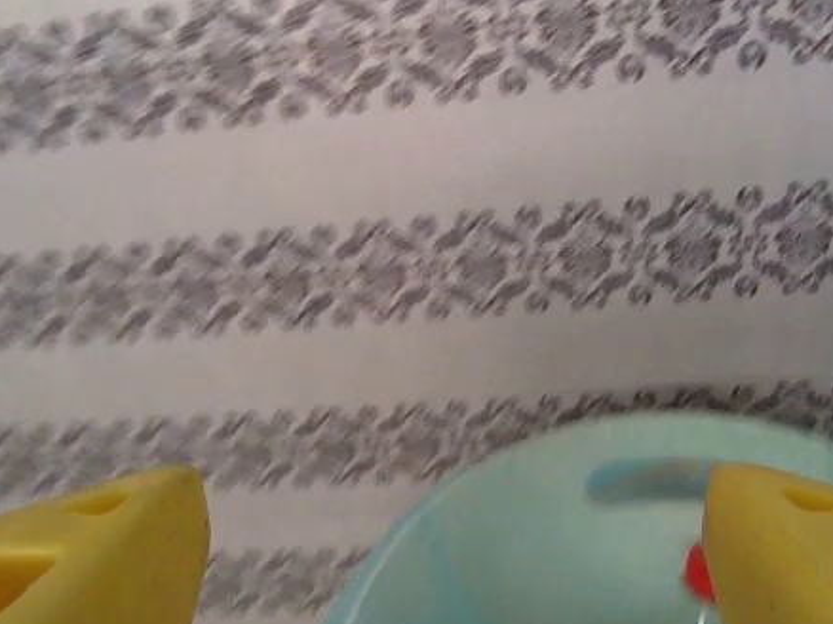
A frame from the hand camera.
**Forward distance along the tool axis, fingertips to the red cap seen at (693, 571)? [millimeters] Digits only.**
184

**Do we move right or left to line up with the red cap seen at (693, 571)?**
right

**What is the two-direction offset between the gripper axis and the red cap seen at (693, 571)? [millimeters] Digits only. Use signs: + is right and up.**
(119, -242)

